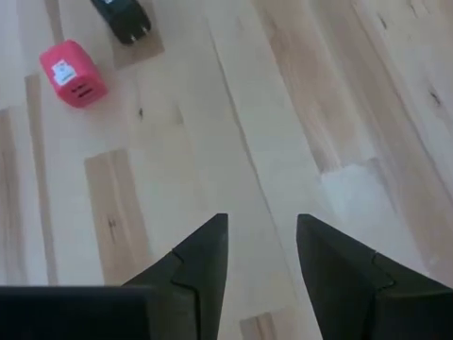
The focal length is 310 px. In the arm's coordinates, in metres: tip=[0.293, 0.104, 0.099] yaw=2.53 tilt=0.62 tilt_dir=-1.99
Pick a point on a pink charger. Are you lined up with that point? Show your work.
Pink charger: at (70, 69)
Going straight down, the gripper lands at: (271, 236)
Offset right in the picture ≈ -0.154 m
Offset up in the picture ≈ 0.128 m
Picture right, in the arm's axes = (cos(yaw), sin(yaw)) = (cos(2.53), sin(2.53)) = (-0.819, 0.574)
Picture up, in the arm's axes = (-sin(yaw), cos(yaw)) = (-0.574, -0.819)
Move = offset right · picture right + offset up · picture up = -0.154 · (-0.819, 0.574) + 0.128 · (-0.574, -0.819) = (0.053, -0.193) m
Goal = tip + move = (0.293, 0.104) + (0.053, -0.193) = (0.346, -0.089) m
Distance to move = √(0.053² + (-0.193)²) = 0.200 m
Lined up (within 0.02 m)? 0.200 ≥ 0.02, so no
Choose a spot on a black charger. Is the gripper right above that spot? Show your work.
Black charger: at (126, 25)
Going straight down, the gripper lands at: (271, 236)
Offset right in the picture ≈ -0.117 m
Offset up in the picture ≈ 0.174 m
Picture right, in the arm's axes = (cos(yaw), sin(yaw)) = (cos(2.53), sin(2.53)) = (-0.819, 0.574)
Picture up, in the arm's axes = (-sin(yaw), cos(yaw)) = (-0.574, -0.819)
Move = offset right · picture right + offset up · picture up = -0.117 · (-0.819, 0.574) + 0.174 · (-0.574, -0.819) = (-0.004, -0.210) m
Goal = tip + move = (0.293, 0.104) + (-0.004, -0.210) = (0.289, -0.106) m
Distance to move = √((-0.004)² + (-0.210)²) = 0.210 m
Lined up (within 0.02 m)? 0.210 ≥ 0.02, so no
